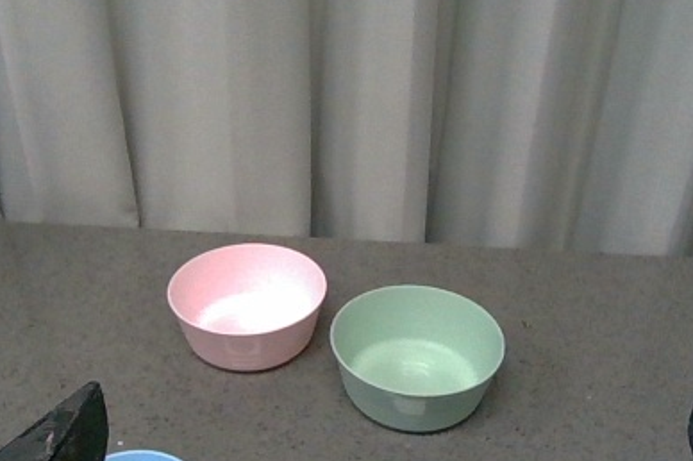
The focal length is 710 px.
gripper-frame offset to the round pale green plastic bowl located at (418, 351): 60 mm right; 269 mm down; 348 mm forward
